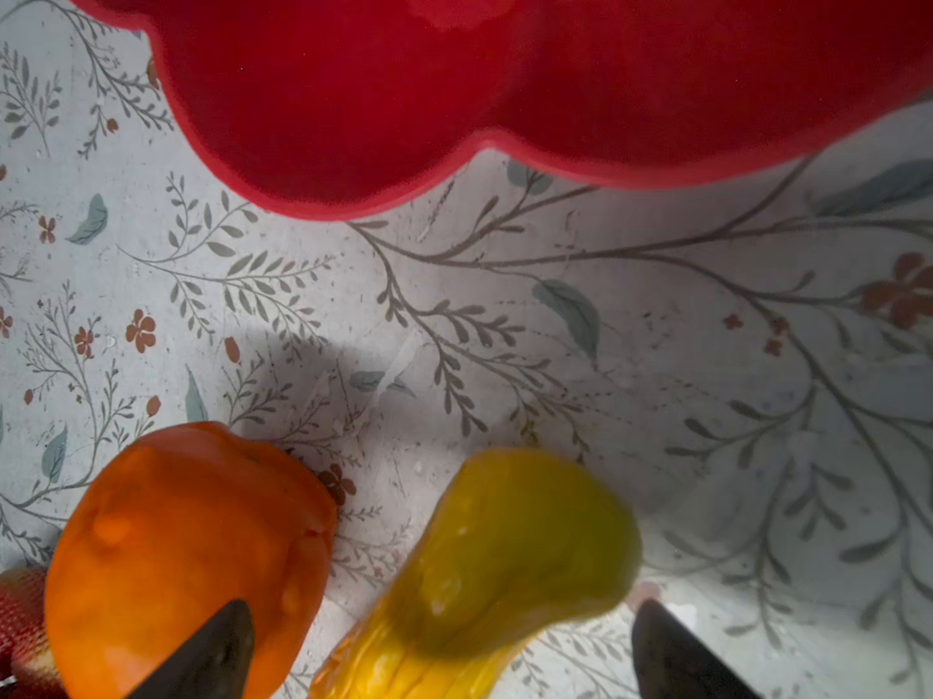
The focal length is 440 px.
Query: Which horizontal direction in the frame should the gripper slide to get away from the larger orange located at [182, 550]?
Result: right
Query: The yellow-orange oblong fruit located at [484, 571]: which way does the larger orange located at [182, 550] have to move to get there, right or left?
Result: right
Query: So the gripper's too close to the yellow-orange oblong fruit located at [484, 571] — which way should it move in the image, up or down?
Result: down
